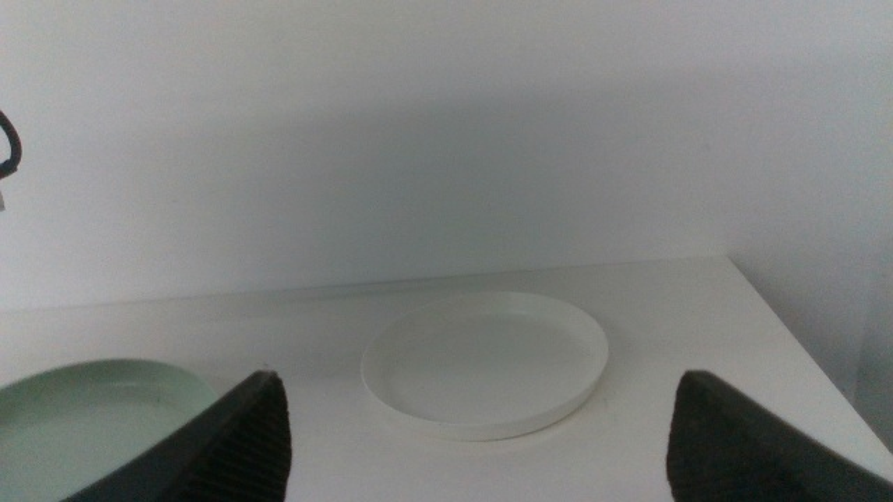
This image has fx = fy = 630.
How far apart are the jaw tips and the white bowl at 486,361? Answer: 372 millimetres away.
